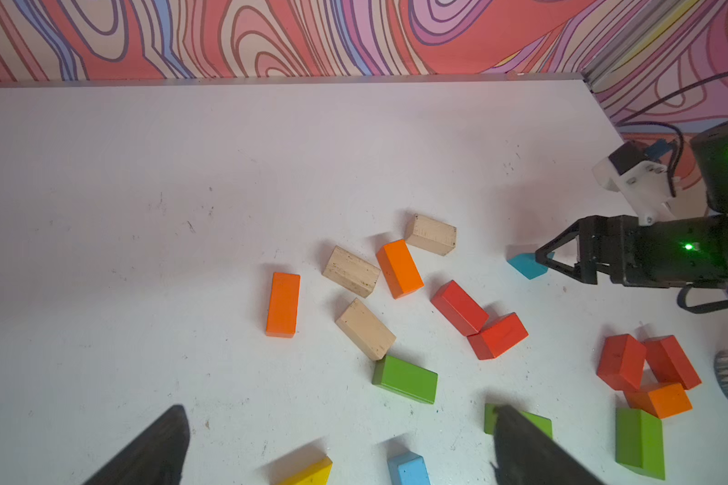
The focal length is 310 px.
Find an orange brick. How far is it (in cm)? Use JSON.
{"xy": [662, 398], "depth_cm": 36.9}
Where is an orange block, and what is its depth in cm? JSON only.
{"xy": [284, 284], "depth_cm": 32.6}
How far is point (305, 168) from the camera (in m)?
0.421
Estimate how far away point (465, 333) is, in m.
0.374
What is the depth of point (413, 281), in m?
0.362
